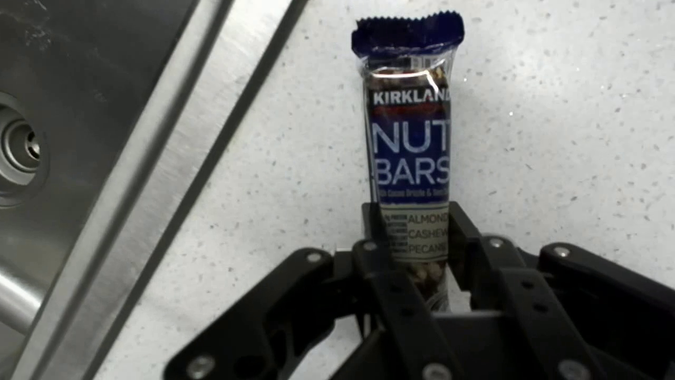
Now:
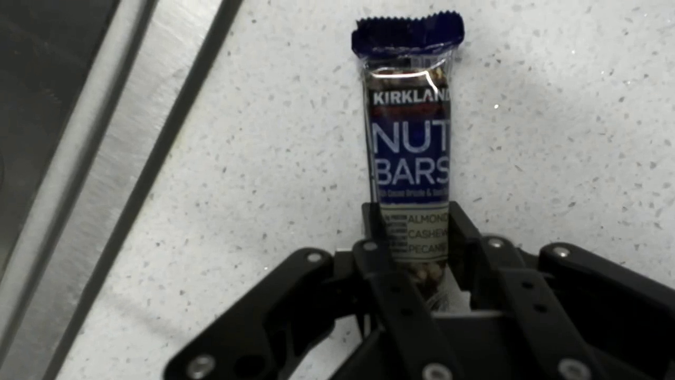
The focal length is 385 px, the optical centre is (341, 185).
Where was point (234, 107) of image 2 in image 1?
[285, 110]
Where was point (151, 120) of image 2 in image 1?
[214, 119]
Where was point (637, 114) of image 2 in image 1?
[631, 123]
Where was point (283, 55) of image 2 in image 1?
[330, 66]
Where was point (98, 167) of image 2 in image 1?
[165, 158]
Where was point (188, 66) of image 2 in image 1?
[249, 74]
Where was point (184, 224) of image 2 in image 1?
[237, 209]
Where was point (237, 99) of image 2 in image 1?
[288, 103]
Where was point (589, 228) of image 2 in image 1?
[588, 219]
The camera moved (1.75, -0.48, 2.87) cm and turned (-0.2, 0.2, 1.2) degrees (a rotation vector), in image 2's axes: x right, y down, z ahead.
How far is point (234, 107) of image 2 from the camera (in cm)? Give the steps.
Same point in image 1: (285, 110)
Lens distortion: small
Without the rotation = (285, 110) rotated by (0.2, -0.2, -1.2) degrees = (282, 110)
Parallax in x = 282 - 234 = 48 px
Pixels from centre = 282 - 341 = -59 px
Depth = (focal length · move right - pixels from centre · move ahead) / parallax = (385 · 1.75 - (-59) · 2.87) / 48 = (673.75 - (-169.33)) / 48 = 843.08 / 48 = 17.6 cm
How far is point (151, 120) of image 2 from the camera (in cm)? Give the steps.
Same point in image 1: (214, 119)
Lens distortion: small
Without the rotation = (214, 119) rotated by (0.2, -0.2, -1.2) degrees = (211, 120)
Parallax in x = 211 - 151 = 60 px
Pixels from centre = 211 - 341 = -130 px
Depth = (focal length · move right - pixels from centre · move ahead) / parallax = (385 · 1.75 - (-130) · 2.87) / 60 = (673.75 - (-373.1)) / 60 = 1046.85 / 60 = 17.4 cm
